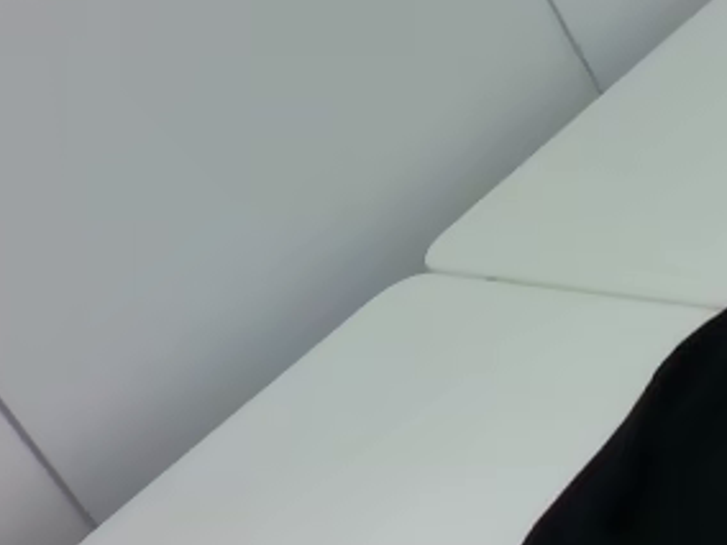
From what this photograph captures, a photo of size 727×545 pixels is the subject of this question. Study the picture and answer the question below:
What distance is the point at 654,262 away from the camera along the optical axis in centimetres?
68.7

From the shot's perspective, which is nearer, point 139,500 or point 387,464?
point 387,464

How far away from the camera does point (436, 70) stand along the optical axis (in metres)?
0.89

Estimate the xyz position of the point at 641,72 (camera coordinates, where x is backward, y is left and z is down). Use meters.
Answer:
(-0.891, -0.162, -0.116)

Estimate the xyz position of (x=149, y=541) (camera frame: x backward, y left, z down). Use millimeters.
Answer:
(-734, 99, 124)

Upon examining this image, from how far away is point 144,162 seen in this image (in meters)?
0.83

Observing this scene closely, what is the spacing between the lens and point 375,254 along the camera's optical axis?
893 mm

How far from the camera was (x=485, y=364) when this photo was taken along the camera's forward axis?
2.280ft

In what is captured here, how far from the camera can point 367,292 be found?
892 millimetres

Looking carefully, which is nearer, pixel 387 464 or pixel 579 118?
pixel 387 464

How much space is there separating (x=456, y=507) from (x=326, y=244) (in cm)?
29.9

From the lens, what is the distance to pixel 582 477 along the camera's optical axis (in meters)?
0.56

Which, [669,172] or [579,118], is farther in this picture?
[579,118]

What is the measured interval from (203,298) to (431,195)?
148mm

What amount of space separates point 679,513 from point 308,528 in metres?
0.19

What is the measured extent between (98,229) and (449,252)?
0.609ft

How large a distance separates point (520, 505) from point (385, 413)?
137 mm

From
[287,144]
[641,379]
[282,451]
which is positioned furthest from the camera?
[287,144]

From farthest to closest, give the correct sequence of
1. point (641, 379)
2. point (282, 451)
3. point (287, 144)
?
point (287, 144) > point (282, 451) > point (641, 379)

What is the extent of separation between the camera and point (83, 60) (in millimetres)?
806

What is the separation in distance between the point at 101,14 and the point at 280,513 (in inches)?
11.29

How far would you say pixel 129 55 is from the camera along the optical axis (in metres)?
0.82

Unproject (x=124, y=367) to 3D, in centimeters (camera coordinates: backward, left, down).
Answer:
(-84.0, 12.8, 5.0)
